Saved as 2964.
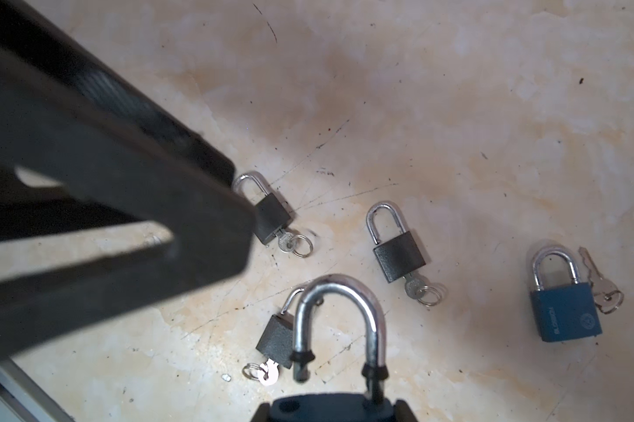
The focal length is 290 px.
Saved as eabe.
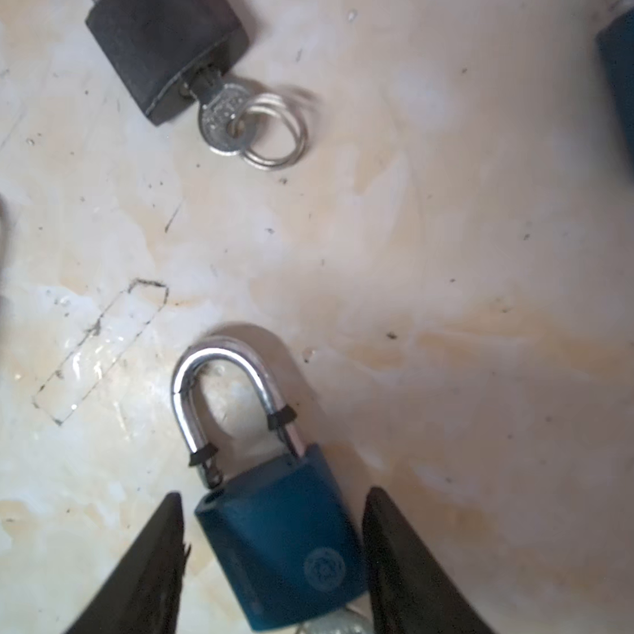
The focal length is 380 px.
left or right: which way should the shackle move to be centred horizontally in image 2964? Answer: left
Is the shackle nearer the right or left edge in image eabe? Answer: left
